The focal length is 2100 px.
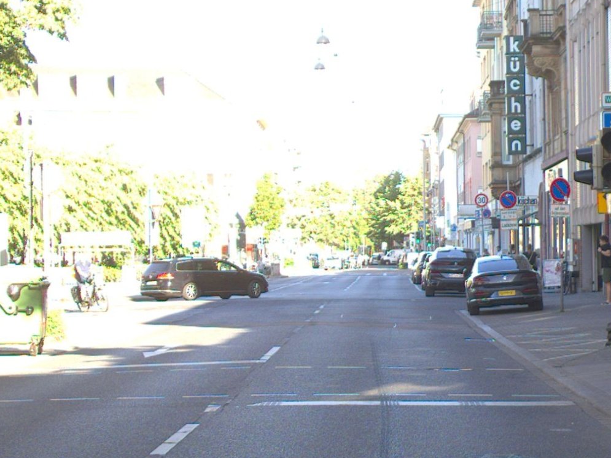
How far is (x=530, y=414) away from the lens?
19655 millimetres

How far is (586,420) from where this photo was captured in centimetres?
1888

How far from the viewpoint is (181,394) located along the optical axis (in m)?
22.7

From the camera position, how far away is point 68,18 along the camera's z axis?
38.9 meters

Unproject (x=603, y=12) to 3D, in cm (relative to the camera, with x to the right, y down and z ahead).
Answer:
(877, -634, 6174)

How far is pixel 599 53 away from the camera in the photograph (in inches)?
2531

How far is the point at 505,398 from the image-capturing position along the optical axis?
21824 millimetres

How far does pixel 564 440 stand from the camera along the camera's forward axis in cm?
1671

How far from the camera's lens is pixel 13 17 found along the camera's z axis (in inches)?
1541

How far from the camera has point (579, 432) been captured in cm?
1745

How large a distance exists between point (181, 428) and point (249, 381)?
6.61 metres

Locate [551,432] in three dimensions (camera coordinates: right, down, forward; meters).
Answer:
(2.07, 1.70, 17.57)

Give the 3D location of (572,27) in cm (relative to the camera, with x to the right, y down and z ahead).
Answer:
(910, -681, 7146)
